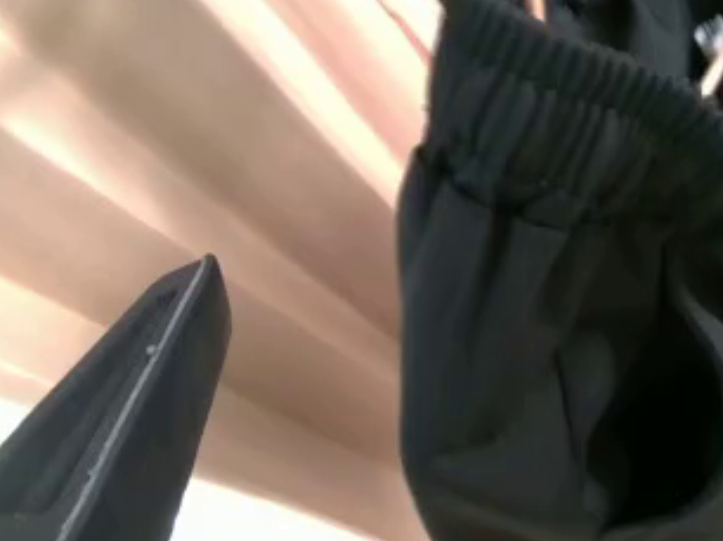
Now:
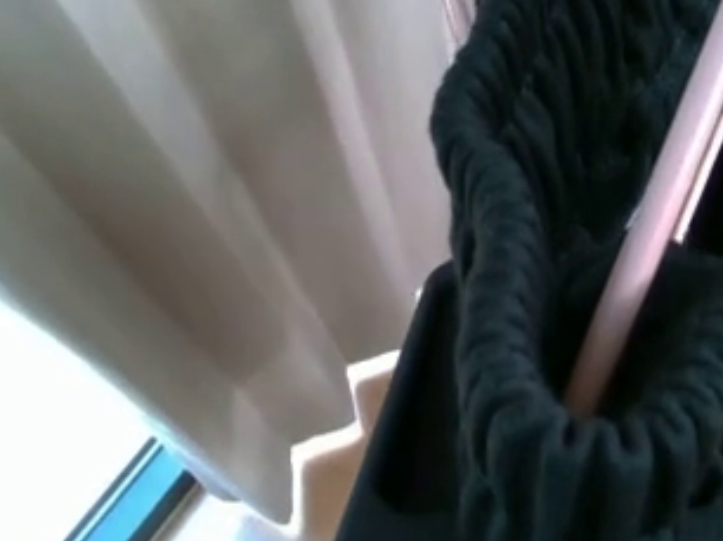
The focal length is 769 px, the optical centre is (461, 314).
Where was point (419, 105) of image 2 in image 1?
hidden
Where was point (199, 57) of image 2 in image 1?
[247, 194]
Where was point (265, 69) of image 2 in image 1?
[309, 179]
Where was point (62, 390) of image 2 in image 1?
[251, 530]
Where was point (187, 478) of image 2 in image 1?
out of view
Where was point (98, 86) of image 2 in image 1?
[169, 255]
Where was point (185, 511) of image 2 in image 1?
out of view
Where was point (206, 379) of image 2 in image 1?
[367, 477]
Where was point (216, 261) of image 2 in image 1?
[333, 367]
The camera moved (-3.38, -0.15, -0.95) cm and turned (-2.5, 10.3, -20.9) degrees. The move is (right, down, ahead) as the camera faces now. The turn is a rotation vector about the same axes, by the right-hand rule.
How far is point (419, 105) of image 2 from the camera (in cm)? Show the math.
In image 1: hidden, so can't triangulate
Depth by eye ≈ 100.7 cm
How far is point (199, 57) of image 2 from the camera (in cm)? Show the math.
In image 1: (247, 194)
Lens distortion: small
Without the rotation = (247, 194) rotated by (2.5, -10.3, 20.9) degrees = (158, 51)
Parallax in x = 158 − 199 = -41 px
Pixels from centre = 158 − 461 = -303 px
Depth = (focal length × move right − pixels from centre × move ahead) ÷ parallax = (769 × (-3.38) − (-303) × (-0.95)) ÷ (-41) = (-2599.22 − 287.85) ÷ (-41) = -2887.07 ÷ (-41) = 70.4 cm
